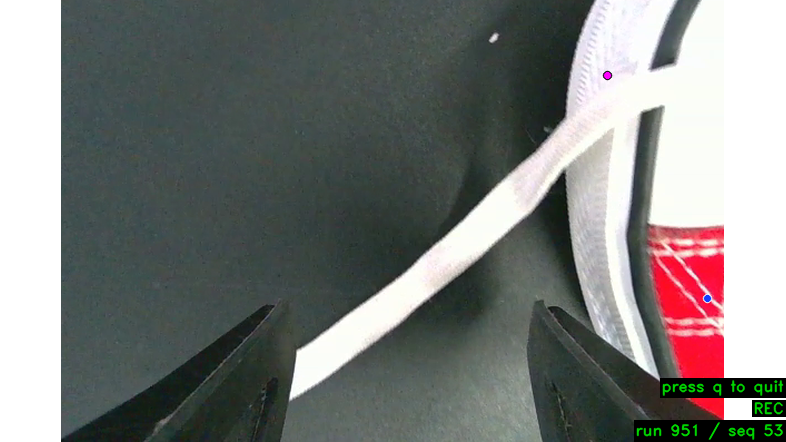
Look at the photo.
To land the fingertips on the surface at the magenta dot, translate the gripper 3.5 centimetres to the right, 5.4 centimetres up and 0.7 centimetres forward.
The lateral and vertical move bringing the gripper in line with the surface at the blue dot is 5.4 centimetres to the right and 1.8 centimetres up.
